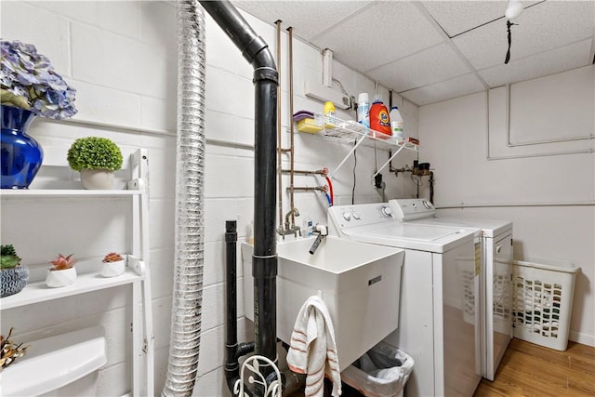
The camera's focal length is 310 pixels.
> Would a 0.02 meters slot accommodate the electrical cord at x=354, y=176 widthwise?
yep
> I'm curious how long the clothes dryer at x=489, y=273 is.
about 0.95 meters
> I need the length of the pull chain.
about 0.22 meters
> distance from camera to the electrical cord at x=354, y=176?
about 2.08 meters
